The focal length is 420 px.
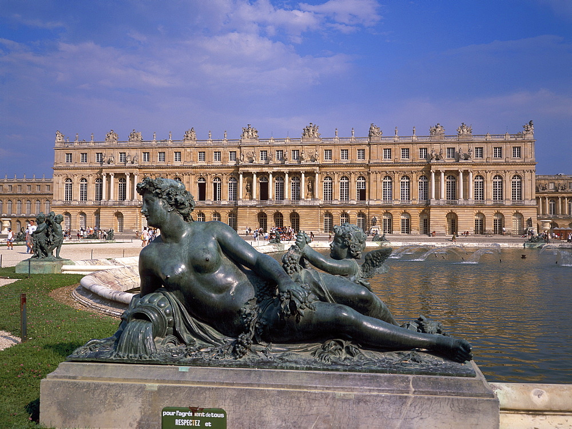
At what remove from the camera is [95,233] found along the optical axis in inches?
1780

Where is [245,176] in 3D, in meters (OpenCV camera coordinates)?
(-5.44, -5.06, 55.50)

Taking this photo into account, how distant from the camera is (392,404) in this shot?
2.52 meters

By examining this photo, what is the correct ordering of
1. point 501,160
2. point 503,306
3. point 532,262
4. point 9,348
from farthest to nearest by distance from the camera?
point 501,160
point 532,262
point 503,306
point 9,348

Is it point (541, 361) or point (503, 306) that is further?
point (503, 306)

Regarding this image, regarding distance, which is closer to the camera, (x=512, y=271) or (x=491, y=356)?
(x=491, y=356)

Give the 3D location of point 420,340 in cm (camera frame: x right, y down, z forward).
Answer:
(92, 86, 286)

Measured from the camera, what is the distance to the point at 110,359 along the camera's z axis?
2.83 metres

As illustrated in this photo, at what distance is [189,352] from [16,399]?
1.91 metres

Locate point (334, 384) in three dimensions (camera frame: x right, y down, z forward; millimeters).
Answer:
(303, 1052, 2590)

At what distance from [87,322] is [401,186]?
5020 centimetres

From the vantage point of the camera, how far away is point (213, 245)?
308cm

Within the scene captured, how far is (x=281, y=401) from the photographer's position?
2.60 metres

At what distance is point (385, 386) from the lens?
2.56 metres

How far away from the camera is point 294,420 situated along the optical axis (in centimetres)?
258

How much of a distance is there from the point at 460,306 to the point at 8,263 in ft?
53.6

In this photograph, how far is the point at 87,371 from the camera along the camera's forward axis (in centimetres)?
278

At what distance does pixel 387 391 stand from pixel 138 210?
58.1 m

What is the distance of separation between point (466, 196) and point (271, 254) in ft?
119

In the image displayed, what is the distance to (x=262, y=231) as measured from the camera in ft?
172

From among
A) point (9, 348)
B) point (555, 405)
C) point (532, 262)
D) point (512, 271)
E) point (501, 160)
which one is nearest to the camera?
point (555, 405)

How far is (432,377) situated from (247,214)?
52.6 meters

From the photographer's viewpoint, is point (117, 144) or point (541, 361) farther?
point (117, 144)
